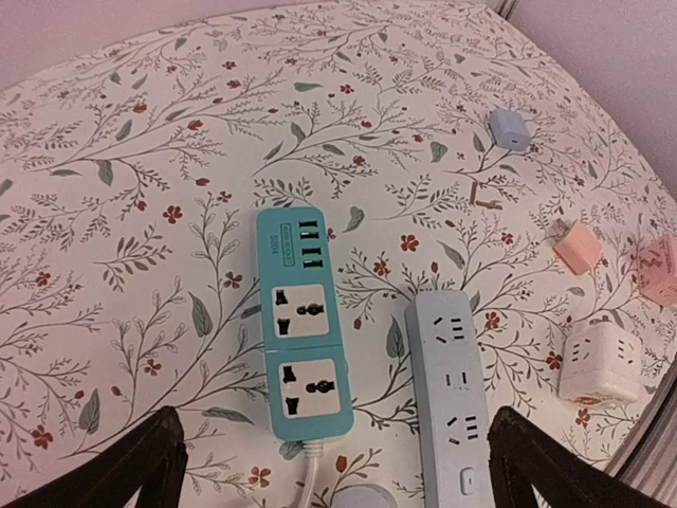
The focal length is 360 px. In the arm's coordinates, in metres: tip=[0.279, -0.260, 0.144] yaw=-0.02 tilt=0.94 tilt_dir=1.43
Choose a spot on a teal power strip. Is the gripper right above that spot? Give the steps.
Teal power strip: pixel (311, 402)
Going straight down, the gripper lands at: (304, 431)
Gap right in the picture ≈ 0.004 m
Gap up in the picture ≈ 0.018 m
Picture right, in the arm's axes = (cos(yaw), sin(yaw)) = (cos(-0.02), sin(-0.02)) = (1.000, -0.020)
Picture up, in the arm's axes = (-sin(yaw), cos(yaw)) = (0.020, 1.000)
Move = gap right × picture right + gap up × picture up = 0.004 × (1.000, -0.020) + 0.018 × (0.020, 1.000) = (0.004, 0.018) m
Goal = tip + move = (0.279, -0.260) + (0.004, 0.018) = (0.283, -0.242) m
Distance to move = √(0.004² + 0.018²) = 0.018 m
Lined up (within 0.02 m)? 0.018 < 0.02, so yes
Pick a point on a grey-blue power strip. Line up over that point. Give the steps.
Grey-blue power strip: pixel (440, 328)
Going straight down, the gripper lands at: (304, 431)
Gap right in the picture ≈ 0.092 m
Gap up in the picture ≈ 0.067 m
Picture right, in the arm's axes = (cos(yaw), sin(yaw)) = (cos(-0.02), sin(-0.02)) = (1.000, -0.020)
Picture up, in the arm's axes = (-sin(yaw), cos(yaw)) = (0.020, 1.000)
Move = gap right × picture right + gap up × picture up = 0.092 × (1.000, -0.020) + 0.067 × (0.020, 1.000) = (0.093, 0.065) m
Goal = tip + move = (0.279, -0.260) + (0.093, 0.065) = (0.372, -0.195) m
Distance to move = √(0.093² + 0.065²) = 0.113 m
Lined up before moving (within 0.02 m)? 0.113 ≥ 0.02, so no
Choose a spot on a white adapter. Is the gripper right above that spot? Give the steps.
White adapter: pixel (603, 355)
Going straight down, the gripper lands at: (304, 431)
Gap right in the picture ≈ 0.222 m
Gap up in the picture ≈ 0.033 m
Picture right, in the arm's axes = (cos(yaw), sin(yaw)) = (cos(-0.02), sin(-0.02)) = (1.000, -0.020)
Picture up, in the arm's axes = (-sin(yaw), cos(yaw)) = (0.020, 1.000)
Move = gap right × picture right + gap up × picture up = 0.222 × (1.000, -0.020) + 0.033 × (0.020, 1.000) = (0.223, 0.029) m
Goal = tip + move = (0.279, -0.260) + (0.223, 0.029) = (0.502, -0.231) m
Distance to move = √(0.223² + 0.029²) = 0.225 m
Lined up (within 0.02 m)? 0.225 ≥ 0.02, so no
